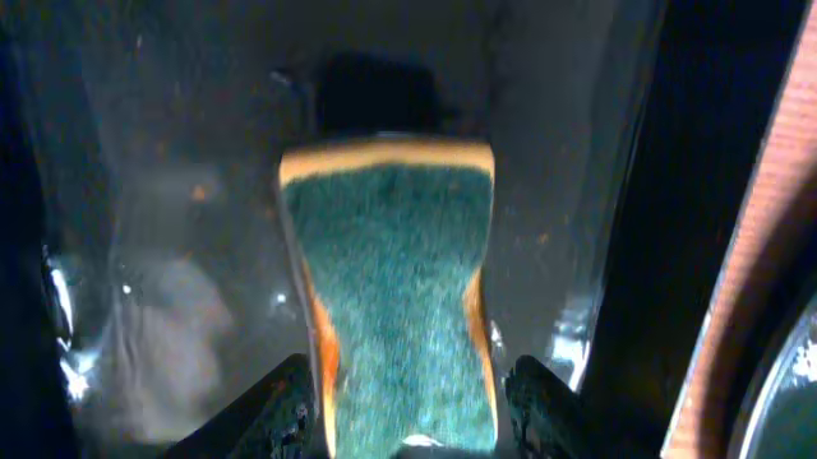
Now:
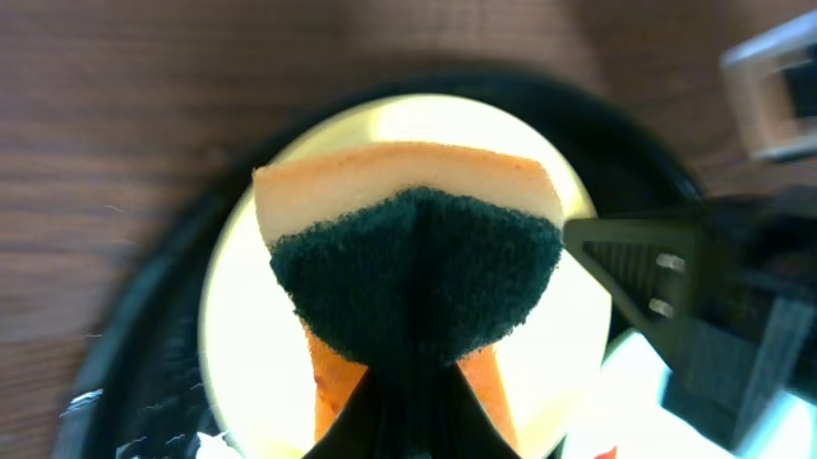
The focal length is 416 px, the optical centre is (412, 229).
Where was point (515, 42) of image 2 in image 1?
out of view
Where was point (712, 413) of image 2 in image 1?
moved
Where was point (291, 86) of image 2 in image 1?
out of view
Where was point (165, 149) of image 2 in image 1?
out of view
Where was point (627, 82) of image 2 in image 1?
out of view
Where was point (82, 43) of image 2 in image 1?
out of view
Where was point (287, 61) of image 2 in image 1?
out of view
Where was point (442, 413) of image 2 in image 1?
on the gripper
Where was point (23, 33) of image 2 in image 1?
out of view
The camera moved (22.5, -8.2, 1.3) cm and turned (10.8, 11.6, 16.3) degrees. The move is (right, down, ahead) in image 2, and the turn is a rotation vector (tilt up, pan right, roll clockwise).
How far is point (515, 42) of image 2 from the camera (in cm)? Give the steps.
Same point in image 1: out of view, so can't triangulate
Depth by eye ≈ 21.0 cm
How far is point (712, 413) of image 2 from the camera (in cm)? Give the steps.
Same point in image 1: it moved, so can't triangulate
Depth by eye ≈ 13.2 cm
